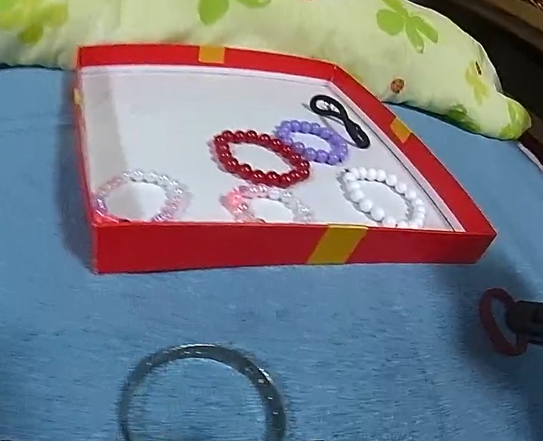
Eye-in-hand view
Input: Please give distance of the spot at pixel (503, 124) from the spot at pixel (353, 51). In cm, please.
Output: 28.9 cm.
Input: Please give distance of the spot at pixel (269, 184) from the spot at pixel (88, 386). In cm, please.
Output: 17.3 cm.
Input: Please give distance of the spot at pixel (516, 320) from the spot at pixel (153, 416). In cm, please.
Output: 23.5 cm.
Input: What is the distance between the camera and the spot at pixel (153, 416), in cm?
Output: 15.0 cm.
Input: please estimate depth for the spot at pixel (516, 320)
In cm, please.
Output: 25.5 cm.
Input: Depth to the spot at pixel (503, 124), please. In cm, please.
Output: 59.8 cm.
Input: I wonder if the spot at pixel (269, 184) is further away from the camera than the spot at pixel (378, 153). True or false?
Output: False.
